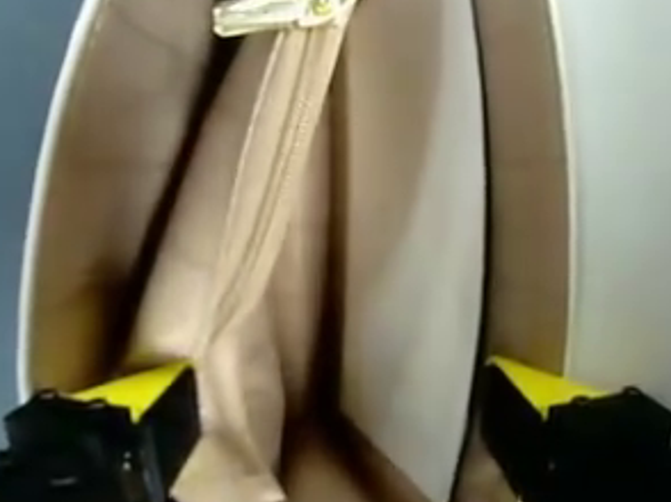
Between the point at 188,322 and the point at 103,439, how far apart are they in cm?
3.8

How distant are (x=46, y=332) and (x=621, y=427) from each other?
0.365 ft

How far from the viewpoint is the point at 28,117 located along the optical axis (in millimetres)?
141

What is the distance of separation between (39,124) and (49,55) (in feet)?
0.082

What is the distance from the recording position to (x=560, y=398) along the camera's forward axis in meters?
0.085

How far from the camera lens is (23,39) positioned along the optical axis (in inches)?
5.27

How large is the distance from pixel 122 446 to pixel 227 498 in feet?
0.152

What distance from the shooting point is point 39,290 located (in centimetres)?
8.5

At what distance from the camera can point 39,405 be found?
71 mm

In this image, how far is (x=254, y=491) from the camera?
108 mm

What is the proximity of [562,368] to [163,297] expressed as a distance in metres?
0.089

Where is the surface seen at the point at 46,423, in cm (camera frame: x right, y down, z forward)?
(-4.7, 3.0, 6.7)

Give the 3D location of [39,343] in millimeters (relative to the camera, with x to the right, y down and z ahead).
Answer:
(-62, 21, 87)

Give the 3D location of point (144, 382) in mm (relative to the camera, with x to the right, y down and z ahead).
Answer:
(-39, 28, 93)

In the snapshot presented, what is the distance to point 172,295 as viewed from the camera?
102mm

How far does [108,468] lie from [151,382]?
28mm

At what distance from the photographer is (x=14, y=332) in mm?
149

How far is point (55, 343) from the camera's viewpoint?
0.092 meters
